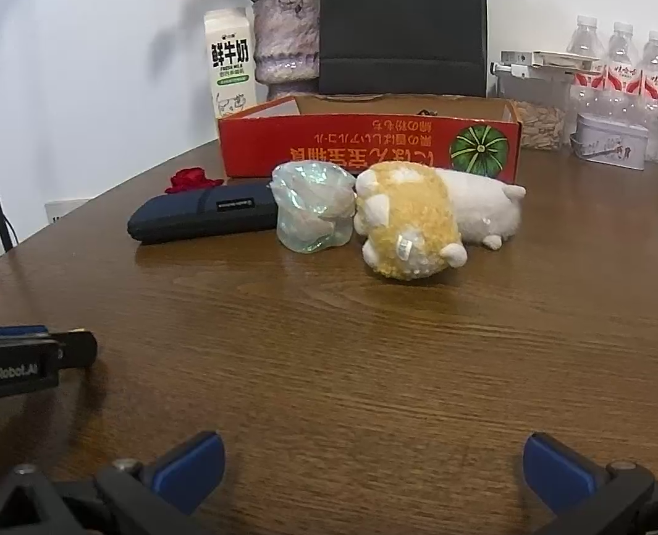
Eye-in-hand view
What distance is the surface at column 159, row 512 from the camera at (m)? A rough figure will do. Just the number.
0.07
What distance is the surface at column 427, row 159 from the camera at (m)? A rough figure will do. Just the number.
0.45
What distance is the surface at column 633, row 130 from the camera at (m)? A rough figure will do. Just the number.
0.53
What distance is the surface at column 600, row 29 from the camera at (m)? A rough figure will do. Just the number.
0.58
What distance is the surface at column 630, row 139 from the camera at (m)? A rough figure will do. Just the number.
0.53
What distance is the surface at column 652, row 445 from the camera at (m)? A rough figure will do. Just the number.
0.15
